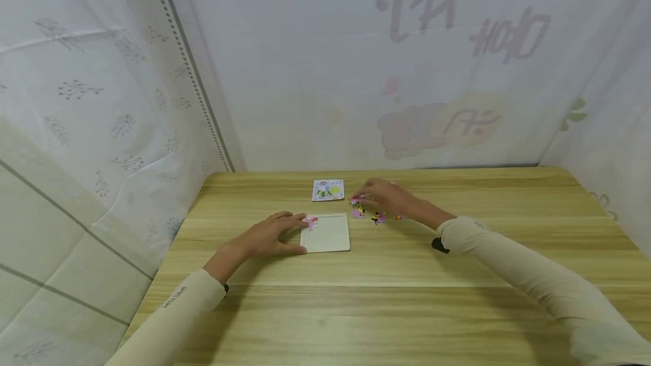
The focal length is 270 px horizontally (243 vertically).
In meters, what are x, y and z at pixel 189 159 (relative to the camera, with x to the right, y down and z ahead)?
(-0.327, -0.063, 0.649)

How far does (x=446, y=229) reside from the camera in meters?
0.47

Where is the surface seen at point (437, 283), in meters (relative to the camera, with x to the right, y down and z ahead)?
(0.218, 0.217, 0.516)

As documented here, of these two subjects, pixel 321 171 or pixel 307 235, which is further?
pixel 321 171

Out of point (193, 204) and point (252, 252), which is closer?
point (252, 252)

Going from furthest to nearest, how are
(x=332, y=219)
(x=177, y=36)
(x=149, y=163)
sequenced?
1. (x=332, y=219)
2. (x=149, y=163)
3. (x=177, y=36)

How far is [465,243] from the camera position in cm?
43.8

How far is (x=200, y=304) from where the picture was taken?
40.0 cm

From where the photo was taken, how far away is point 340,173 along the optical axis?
75.6cm

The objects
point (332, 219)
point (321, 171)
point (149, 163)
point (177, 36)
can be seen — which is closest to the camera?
point (177, 36)

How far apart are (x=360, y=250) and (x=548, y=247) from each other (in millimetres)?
429

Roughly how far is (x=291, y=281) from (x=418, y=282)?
25.1 centimetres

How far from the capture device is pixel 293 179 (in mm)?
750

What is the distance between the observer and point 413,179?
718 mm

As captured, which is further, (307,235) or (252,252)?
(307,235)

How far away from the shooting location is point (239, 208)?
2.221ft

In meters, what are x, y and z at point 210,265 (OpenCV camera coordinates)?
(-0.192, 0.153, 0.453)

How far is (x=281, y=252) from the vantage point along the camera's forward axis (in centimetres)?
55.6

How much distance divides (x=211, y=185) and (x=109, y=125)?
1.010 ft

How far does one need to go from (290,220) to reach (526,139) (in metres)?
0.64

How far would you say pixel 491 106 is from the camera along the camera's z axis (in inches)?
24.13

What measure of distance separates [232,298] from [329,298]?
0.623 feet

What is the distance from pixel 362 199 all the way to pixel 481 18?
0.45m
